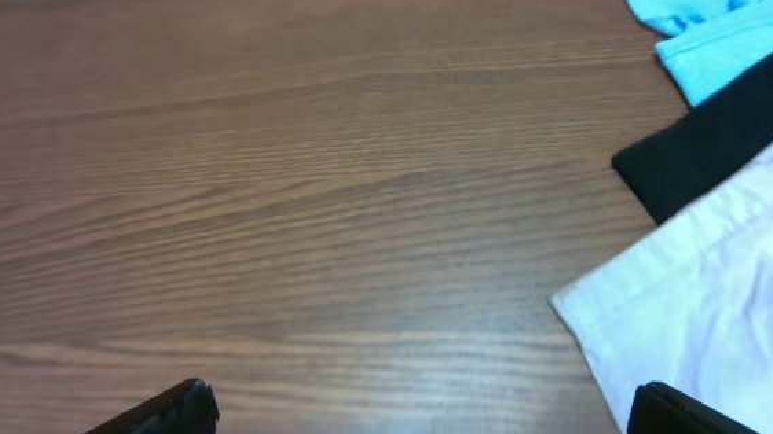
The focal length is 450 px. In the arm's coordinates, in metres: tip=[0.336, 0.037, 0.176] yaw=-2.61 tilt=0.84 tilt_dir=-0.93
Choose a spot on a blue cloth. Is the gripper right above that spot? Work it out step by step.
Blue cloth: pixel (726, 30)
Where the gripper would land: (459, 422)
Gap right in the picture ~ 0.206 m
Gap up in the picture ~ 0.269 m
Picture right, in the arm's axes = (cos(yaw), sin(yaw)) = (cos(-2.61), sin(-2.61)) = (-0.862, -0.507)
Picture up, in the arm's axes = (-sin(yaw), cos(yaw)) = (0.507, -0.862)
Move = gap right * picture right + gap up * picture up = 0.206 * (-0.862, -0.507) + 0.269 * (0.507, -0.862) = (-0.041, -0.336) m
Target = tip + move = (0.336, 0.037) + (-0.041, -0.336) = (0.295, -0.299) m
Length of the move = sqrt((-0.041)**2 + (-0.336)**2) = 0.338 m
Lined up (within 0.02 m)? 0.338 >= 0.02, so no
